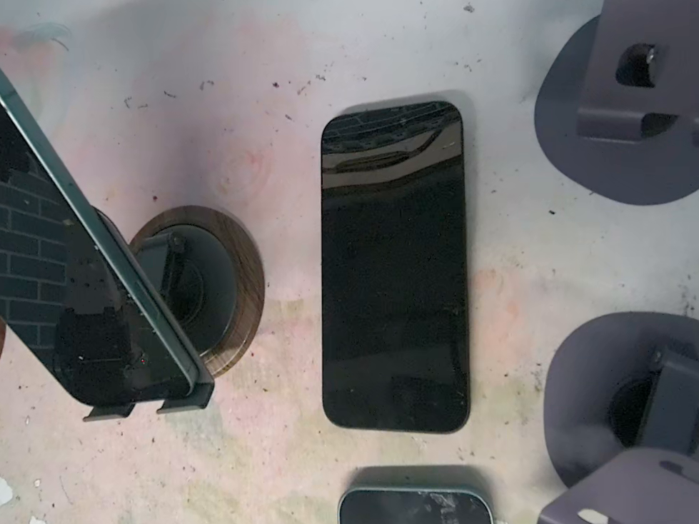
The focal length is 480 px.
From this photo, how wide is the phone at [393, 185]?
7.1 centimetres
